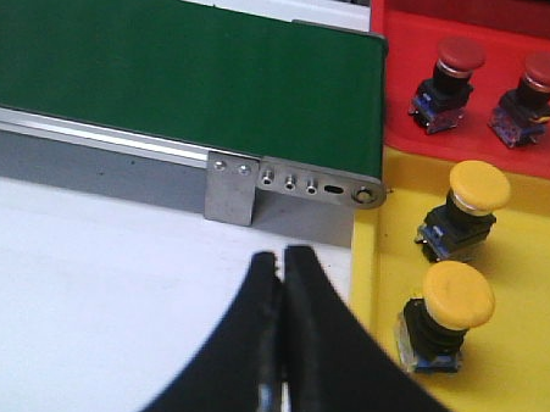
- Say how the jaws should travel, in their own frame, to arrive at the yellow button @ (459, 298).
- right 89 millimetres, down 118 millimetres, forward 164 millimetres
- If the hand keeps moving straight where it points, how far until the fingertips are level with the red button @ (461, 54)?
- approx. 354 millimetres
- Please report the left/right offset of the red button @ (461, 54) from the gripper.
- right 134 millimetres
